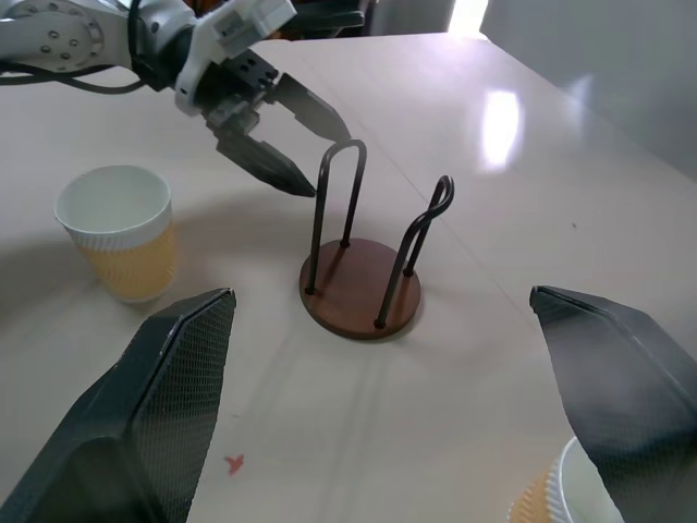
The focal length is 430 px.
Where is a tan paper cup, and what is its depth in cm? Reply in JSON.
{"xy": [114, 209], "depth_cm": 30.7}
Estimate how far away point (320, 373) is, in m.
0.320
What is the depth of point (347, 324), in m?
0.343
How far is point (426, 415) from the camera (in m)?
0.310
